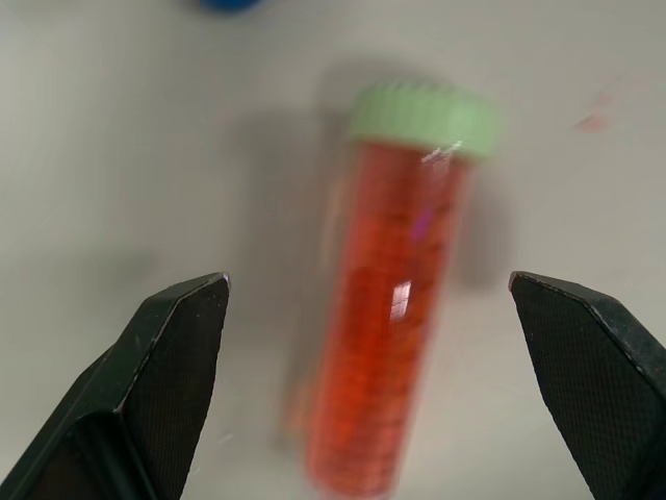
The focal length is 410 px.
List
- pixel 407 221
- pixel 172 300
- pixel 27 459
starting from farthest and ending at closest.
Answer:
pixel 407 221, pixel 172 300, pixel 27 459

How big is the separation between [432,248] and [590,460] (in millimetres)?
52

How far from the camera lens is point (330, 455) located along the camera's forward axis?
0.376ft

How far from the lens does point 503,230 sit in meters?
0.112

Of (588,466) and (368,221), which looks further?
(368,221)

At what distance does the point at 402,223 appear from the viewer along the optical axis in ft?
0.317

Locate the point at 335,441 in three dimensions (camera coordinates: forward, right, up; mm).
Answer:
(113, 0, -52)

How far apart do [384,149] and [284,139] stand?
1.49 inches

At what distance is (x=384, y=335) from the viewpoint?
104 millimetres

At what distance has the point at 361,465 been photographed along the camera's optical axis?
11.1 cm

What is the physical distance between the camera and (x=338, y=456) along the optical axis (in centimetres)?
11.3

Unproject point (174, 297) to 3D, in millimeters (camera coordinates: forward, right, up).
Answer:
(75, -30, -8)

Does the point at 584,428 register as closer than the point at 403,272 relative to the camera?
Yes

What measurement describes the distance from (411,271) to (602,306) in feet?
0.132

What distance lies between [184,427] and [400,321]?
55 mm

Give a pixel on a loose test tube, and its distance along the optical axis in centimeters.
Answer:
[402, 301], 10.1 centimeters

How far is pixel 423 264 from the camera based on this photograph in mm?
100

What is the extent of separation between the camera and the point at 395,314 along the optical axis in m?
0.102
